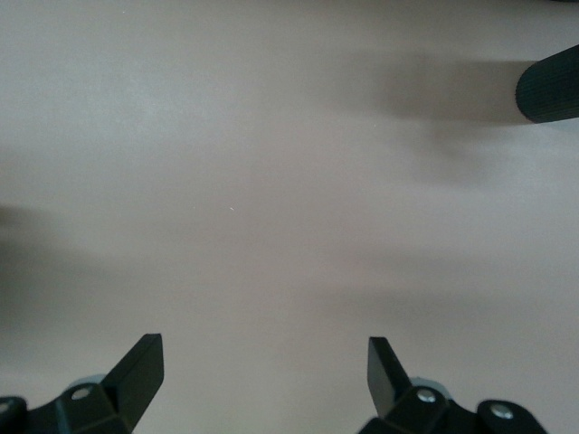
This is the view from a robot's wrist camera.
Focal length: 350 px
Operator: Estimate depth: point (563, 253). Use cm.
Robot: 58.3 cm
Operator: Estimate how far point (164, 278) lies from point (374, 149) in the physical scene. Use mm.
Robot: 400 mm
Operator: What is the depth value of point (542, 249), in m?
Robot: 0.581 m
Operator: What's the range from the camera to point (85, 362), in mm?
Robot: 602 mm
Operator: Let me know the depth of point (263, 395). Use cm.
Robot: 61.7 cm
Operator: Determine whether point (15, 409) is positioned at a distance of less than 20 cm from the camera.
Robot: yes
